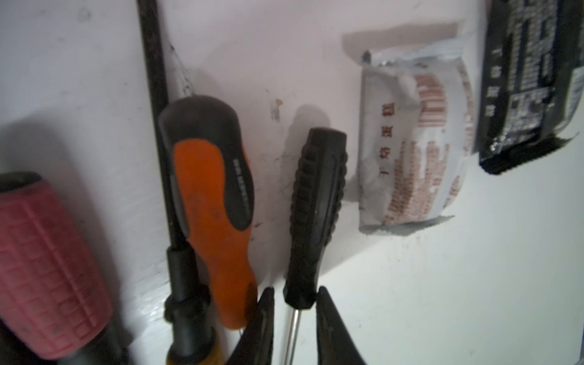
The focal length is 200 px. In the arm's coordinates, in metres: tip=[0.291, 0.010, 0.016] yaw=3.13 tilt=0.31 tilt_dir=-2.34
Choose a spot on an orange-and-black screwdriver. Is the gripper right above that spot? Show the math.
Orange-and-black screwdriver: at (215, 190)
Spot straight below the gripper: (292, 297)
Error right in the image ≈ -0.028 m
Error up in the image ≈ 0.056 m
Image right, in the arm's axes = (cos(yaw), sin(yaw)) = (cos(3.13), sin(3.13)) = (-1.000, 0.012)
Image up, in the arm's axes = (-sin(yaw), cos(yaw)) = (-0.012, -1.000)
Move = error right × image right + error up × image up = -0.028 × (-1.000, 0.012) + 0.056 × (-0.012, -1.000) = (0.027, -0.056) m
Goal = tip + move = (0.291, 0.010) + (0.027, -0.056) = (0.318, -0.046) m
Distance to move = √(0.027² + (-0.056)²) = 0.062 m
Lined up (within 0.02 m)? 0.062 ≥ 0.02, so no
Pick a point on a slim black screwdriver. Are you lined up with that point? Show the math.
Slim black screwdriver: at (316, 203)
Spot straight below the gripper: (292, 297)
Error right in the image ≈ 0.005 m
Error up in the image ≈ 0.047 m
Image right, in the arm's axes = (cos(yaw), sin(yaw)) = (cos(3.13), sin(3.13)) = (-1.000, 0.012)
Image up, in the arm's axes = (-sin(yaw), cos(yaw)) = (-0.012, -1.000)
Move = error right × image right + error up × image up = 0.005 × (-1.000, 0.012) + 0.047 × (-0.012, -1.000) = (-0.006, -0.047) m
Goal = tip + move = (0.291, 0.010) + (-0.006, -0.047) = (0.285, -0.037) m
Distance to move = √((-0.006)² + (-0.047)²) = 0.047 m
Lined up (within 0.02 m)? 0.047 ≥ 0.02, so no
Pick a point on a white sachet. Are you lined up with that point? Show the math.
White sachet: at (411, 152)
Spot straight below the gripper: (292, 297)
Error right in the image ≈ 0.041 m
Error up in the image ≈ 0.063 m
Image right, in the arm's axes = (cos(yaw), sin(yaw)) = (cos(3.13), sin(3.13)) = (-1.000, 0.012)
Image up, in the arm's axes = (-sin(yaw), cos(yaw)) = (-0.012, -1.000)
Move = error right × image right + error up × image up = 0.041 × (-1.000, 0.012) + 0.063 × (-0.012, -1.000) = (-0.042, -0.063) m
Goal = tip + move = (0.291, 0.010) + (-0.042, -0.063) = (0.249, -0.053) m
Distance to move = √((-0.042)² + (-0.063)²) = 0.076 m
Lined up (within 0.02 m)? 0.076 ≥ 0.02, so no
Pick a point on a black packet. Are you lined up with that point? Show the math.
Black packet: at (531, 79)
Spot straight below the gripper: (292, 297)
Error right in the image ≈ 0.101 m
Error up in the image ≈ 0.091 m
Image right, in the arm's axes = (cos(yaw), sin(yaw)) = (cos(3.13), sin(3.13)) = (-1.000, 0.012)
Image up, in the arm's axes = (-sin(yaw), cos(yaw)) = (-0.012, -1.000)
Move = error right × image right + error up × image up = 0.101 × (-1.000, 0.012) + 0.091 × (-0.012, -1.000) = (-0.102, -0.090) m
Goal = tip + move = (0.291, 0.010) + (-0.102, -0.090) = (0.189, -0.080) m
Distance to move = √((-0.102)² + (-0.090)²) = 0.136 m
Lined up (within 0.02 m)? 0.136 ≥ 0.02, so no
